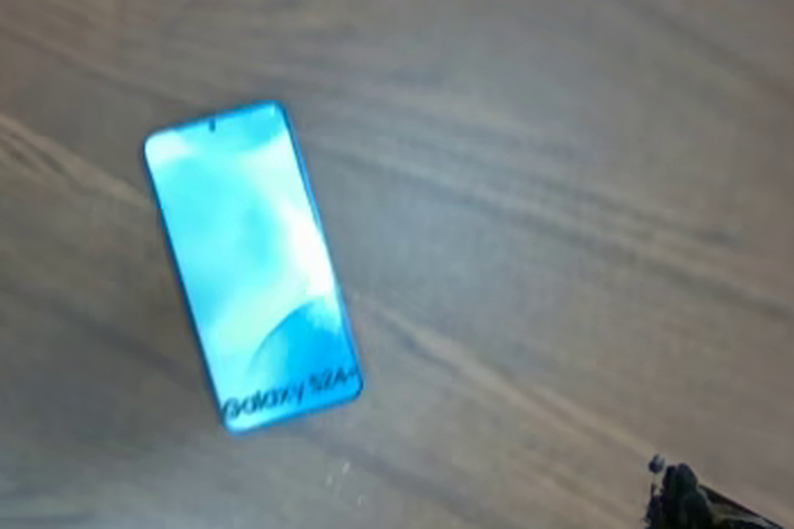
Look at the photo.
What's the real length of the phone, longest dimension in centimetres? approx. 15.7 centimeters
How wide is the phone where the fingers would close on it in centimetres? approx. 7.5 centimeters
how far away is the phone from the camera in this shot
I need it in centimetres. approx. 37.1 centimeters
